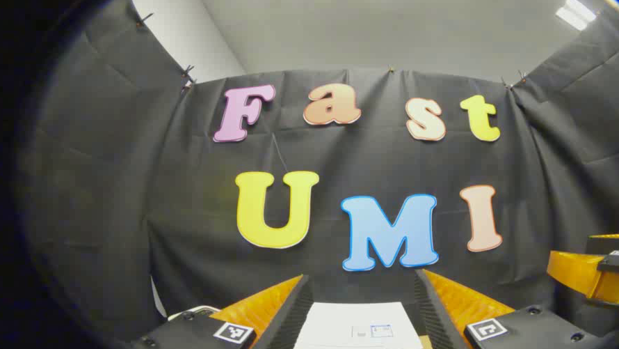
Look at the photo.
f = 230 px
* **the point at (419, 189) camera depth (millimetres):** 748
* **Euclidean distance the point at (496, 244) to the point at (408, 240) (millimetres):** 382
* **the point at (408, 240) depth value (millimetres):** 702
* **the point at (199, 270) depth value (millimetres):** 765
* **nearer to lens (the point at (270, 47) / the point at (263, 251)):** point at (263, 251)
